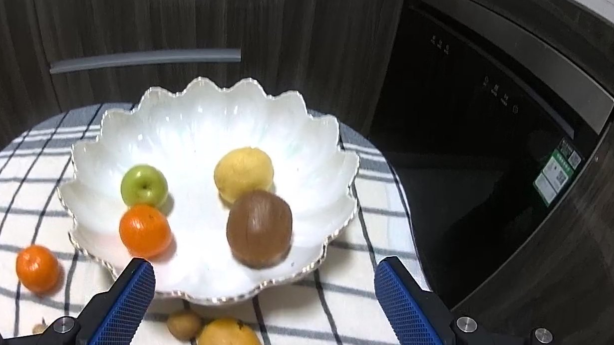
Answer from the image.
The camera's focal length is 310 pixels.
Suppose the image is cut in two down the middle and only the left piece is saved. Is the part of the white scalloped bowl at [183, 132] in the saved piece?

Yes.

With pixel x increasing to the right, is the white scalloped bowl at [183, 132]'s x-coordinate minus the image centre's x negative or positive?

Negative.

